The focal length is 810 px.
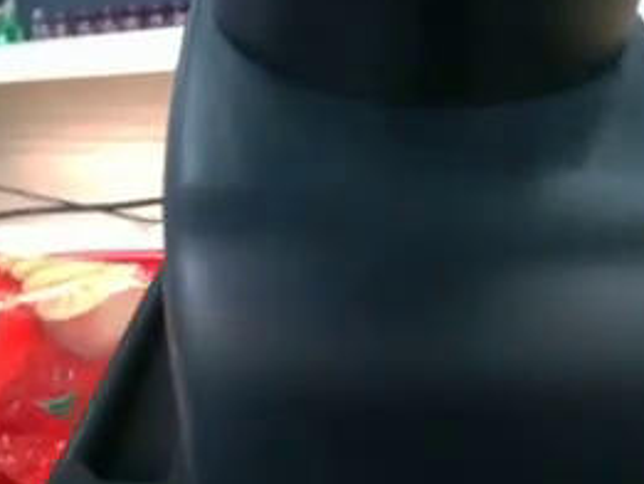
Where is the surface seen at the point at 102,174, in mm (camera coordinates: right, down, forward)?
(-178, -55, 654)

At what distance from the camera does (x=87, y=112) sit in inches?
25.02

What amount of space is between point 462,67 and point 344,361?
2.0 centimetres

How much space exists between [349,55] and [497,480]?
3.1cm

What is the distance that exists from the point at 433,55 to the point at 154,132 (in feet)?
1.920

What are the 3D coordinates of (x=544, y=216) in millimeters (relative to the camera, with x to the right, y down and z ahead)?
(14, -2, 51)

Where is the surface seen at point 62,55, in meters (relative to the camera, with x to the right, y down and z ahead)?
(-0.170, -0.122, 0.532)

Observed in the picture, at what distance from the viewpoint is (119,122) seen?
0.629 m

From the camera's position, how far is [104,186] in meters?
0.658

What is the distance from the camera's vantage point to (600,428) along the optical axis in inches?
2.13

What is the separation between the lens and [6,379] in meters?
0.283

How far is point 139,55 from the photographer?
505 millimetres

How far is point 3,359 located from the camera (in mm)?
283

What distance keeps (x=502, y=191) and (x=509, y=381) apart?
12 mm

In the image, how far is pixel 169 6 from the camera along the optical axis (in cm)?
197.9

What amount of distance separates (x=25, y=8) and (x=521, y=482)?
230.9 cm

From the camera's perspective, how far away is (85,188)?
2.187 feet

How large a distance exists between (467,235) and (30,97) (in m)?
0.658
